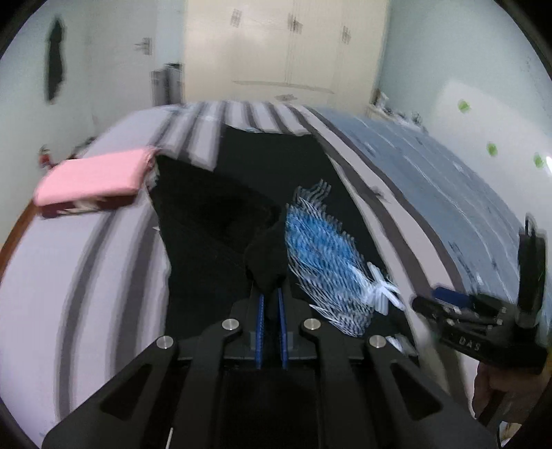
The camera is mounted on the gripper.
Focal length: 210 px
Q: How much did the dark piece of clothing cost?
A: Can't tell from the photo.
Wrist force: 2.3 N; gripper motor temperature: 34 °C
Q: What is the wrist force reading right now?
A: 2.3 N
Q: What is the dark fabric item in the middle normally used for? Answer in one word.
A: Wearing
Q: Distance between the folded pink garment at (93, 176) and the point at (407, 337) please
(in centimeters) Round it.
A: ~57 cm.
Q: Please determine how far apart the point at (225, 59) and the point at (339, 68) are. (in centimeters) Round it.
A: ~86 cm.
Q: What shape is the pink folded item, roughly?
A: Roughly rectangular.
